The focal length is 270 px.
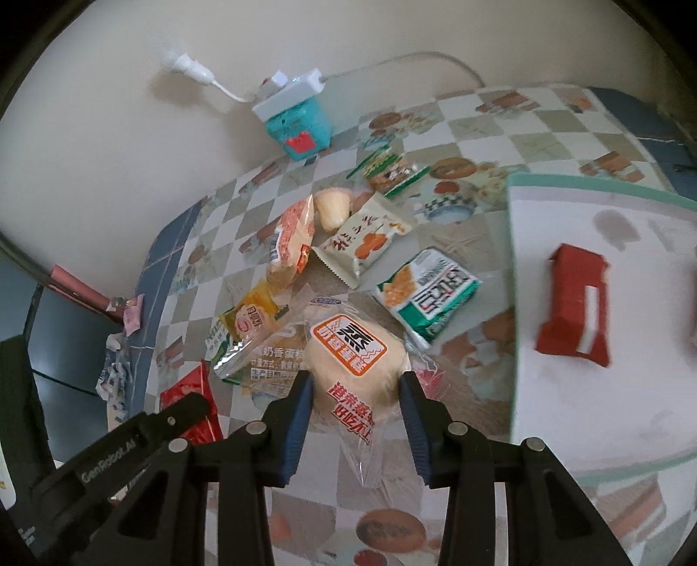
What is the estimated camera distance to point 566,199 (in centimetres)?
17.3

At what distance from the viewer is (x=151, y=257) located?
0.576 m

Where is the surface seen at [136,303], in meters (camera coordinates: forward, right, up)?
(0.458, -0.489, 0.009)

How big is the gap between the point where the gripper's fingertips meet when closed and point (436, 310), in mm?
77

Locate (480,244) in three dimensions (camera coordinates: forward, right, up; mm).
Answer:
(203, 107, 53)

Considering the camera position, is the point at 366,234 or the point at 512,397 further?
the point at 366,234

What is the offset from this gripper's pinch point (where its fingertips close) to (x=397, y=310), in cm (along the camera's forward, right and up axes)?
(5.4, 3.0, 3.4)

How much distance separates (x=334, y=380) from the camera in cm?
10.9

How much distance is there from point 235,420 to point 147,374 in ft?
0.886

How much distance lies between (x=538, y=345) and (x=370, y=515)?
0.171 metres

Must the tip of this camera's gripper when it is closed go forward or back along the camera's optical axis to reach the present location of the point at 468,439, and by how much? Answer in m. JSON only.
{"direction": "back", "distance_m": 0.062}

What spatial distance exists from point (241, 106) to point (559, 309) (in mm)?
528

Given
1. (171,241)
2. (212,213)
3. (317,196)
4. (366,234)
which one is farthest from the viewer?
(171,241)

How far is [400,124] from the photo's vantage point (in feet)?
1.057

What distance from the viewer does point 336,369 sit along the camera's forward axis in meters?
0.110

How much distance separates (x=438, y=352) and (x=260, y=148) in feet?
1.583

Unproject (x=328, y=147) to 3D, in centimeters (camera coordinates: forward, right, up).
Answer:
(37.4, -4.0, 25.5)

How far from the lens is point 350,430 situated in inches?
4.08

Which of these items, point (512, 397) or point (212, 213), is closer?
point (512, 397)

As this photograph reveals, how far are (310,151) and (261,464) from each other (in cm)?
43.1

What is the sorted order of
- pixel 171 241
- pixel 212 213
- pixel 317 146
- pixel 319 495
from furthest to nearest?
pixel 171 241
pixel 212 213
pixel 317 146
pixel 319 495

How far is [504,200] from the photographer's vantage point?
0.207 metres

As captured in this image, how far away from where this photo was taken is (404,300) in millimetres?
185

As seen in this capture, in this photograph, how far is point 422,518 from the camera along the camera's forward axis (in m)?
0.140

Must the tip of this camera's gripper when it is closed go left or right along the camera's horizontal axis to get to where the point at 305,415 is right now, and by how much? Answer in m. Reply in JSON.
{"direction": "left", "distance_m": 0.020}

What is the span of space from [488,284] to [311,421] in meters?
0.180
